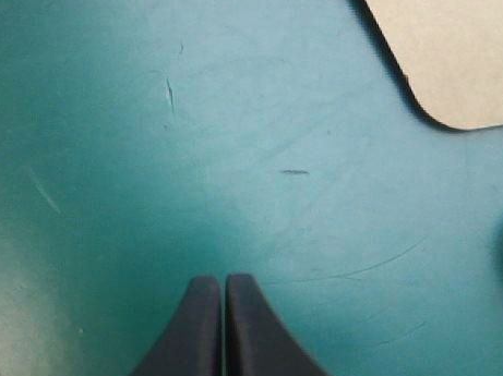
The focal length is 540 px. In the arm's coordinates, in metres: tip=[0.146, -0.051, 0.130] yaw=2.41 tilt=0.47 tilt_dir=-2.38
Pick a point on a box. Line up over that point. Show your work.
Box: at (463, 26)
Where the gripper would land: (216, 286)
Offset right in the image ~ 0.088 m
Offset up in the image ~ 0.087 m
Image right, in the arm's axes = (cos(yaw), sin(yaw)) = (cos(2.41), sin(2.41)) = (-0.744, 0.668)
Image up, in the arm's axes = (-sin(yaw), cos(yaw)) = (-0.668, -0.744)
Move = offset right * image right + offset up * image up = 0.088 * (-0.744, 0.668) + 0.087 * (-0.668, -0.744) = (-0.124, -0.006) m
Goal = tip + move = (0.146, -0.051) + (-0.124, -0.006) = (0.022, -0.057) m
Length of the move = sqrt((-0.124)**2 + (-0.006)**2) = 0.124 m
Lined up to begin with (within 0.02 m)? 0.124 >= 0.02, so no
